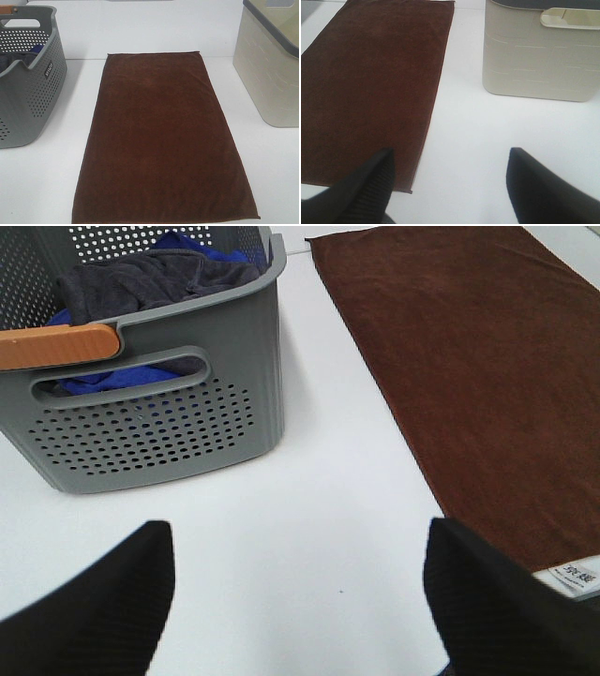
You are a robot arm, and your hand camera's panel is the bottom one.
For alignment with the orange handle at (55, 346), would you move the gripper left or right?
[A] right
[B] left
B
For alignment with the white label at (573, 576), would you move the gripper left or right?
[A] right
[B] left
A
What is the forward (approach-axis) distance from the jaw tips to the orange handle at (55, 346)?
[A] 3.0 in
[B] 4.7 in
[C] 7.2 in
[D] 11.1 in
C
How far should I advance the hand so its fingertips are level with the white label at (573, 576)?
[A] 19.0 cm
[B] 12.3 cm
A
